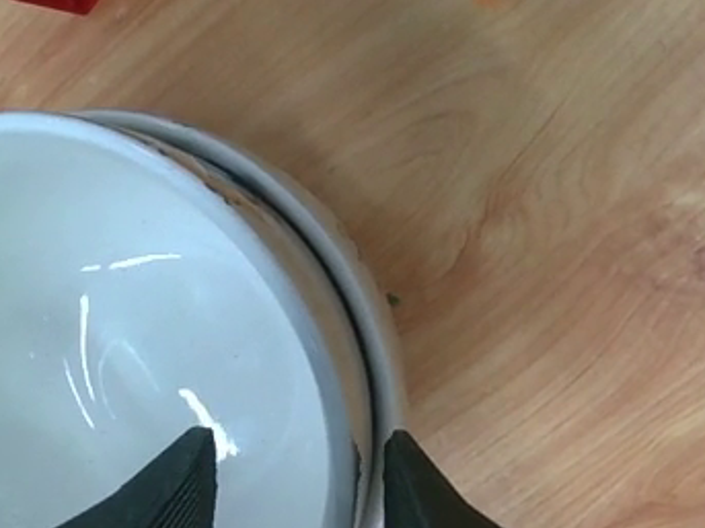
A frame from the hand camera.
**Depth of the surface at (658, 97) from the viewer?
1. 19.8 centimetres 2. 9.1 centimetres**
1. 19.8 centimetres

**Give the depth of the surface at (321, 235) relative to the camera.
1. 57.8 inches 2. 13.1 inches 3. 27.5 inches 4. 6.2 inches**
4. 6.2 inches

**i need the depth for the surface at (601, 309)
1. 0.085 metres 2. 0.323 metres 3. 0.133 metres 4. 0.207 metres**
4. 0.207 metres

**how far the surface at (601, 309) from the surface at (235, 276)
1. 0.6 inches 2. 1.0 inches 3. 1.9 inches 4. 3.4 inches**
4. 3.4 inches

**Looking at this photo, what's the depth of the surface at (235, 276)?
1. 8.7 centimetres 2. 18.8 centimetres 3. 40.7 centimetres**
2. 18.8 centimetres

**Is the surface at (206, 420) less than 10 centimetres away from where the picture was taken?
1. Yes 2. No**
2. No

